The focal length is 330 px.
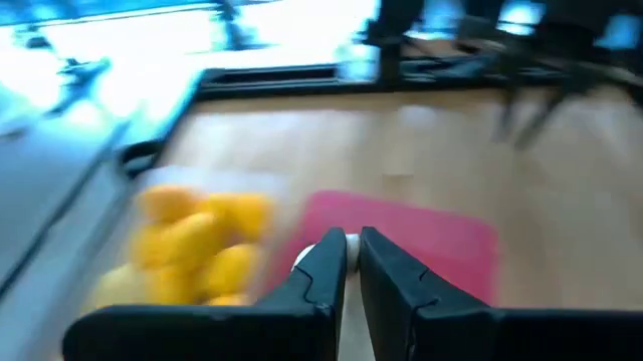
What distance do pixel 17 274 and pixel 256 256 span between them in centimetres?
172.8

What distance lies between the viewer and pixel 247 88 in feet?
1.91

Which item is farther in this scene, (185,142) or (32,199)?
(32,199)

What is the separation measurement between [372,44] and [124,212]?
17.27 inches

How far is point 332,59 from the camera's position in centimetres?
59.9

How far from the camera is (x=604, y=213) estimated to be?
1.165 feet

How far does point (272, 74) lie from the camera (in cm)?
60.4

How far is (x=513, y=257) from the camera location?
0.34 m

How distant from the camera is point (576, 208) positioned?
36.4 cm

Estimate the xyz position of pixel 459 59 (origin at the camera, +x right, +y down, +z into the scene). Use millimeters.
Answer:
(221, -204, 530)

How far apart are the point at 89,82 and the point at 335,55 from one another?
2.60 meters

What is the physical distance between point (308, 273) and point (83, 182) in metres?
2.14

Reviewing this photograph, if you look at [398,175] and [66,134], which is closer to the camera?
[398,175]

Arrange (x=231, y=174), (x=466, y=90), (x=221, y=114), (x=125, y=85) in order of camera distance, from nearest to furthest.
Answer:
(x=231, y=174), (x=466, y=90), (x=221, y=114), (x=125, y=85)

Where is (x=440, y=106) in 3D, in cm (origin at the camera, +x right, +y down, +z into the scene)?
(18.0, -12.0, 50.4)

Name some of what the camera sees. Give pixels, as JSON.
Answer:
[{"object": "garlic bulb", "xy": [351, 239]}]

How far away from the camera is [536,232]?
353 millimetres

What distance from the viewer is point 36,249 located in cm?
151.9
